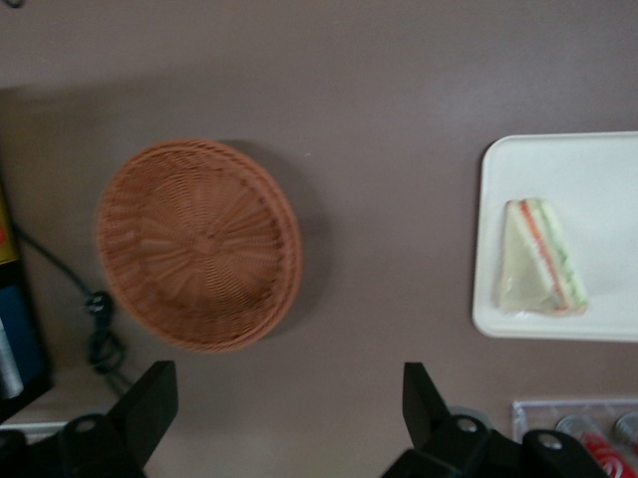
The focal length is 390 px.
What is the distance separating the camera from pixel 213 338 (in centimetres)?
55.2

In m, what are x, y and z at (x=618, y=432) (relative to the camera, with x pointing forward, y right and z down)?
(0.533, 0.410, 0.261)

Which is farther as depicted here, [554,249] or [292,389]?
[292,389]

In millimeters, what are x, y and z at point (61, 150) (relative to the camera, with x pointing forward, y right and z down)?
(569, -386, -139)

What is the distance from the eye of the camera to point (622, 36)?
1.434 ft

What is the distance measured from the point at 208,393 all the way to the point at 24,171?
17.62 inches

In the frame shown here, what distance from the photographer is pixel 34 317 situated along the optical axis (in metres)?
0.636

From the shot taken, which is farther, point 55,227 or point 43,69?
point 55,227

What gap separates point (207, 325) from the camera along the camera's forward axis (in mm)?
569

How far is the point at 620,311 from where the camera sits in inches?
19.82

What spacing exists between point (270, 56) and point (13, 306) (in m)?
0.529

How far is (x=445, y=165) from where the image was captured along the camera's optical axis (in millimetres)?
495

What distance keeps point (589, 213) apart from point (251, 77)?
1.528 ft

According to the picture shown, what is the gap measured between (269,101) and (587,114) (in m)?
0.391

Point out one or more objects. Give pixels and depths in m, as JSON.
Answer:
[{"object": "tray", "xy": [597, 158], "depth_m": 0.467}]

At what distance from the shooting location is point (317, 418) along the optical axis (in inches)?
23.97

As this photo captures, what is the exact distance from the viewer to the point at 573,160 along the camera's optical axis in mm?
471

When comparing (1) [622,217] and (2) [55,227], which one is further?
(2) [55,227]
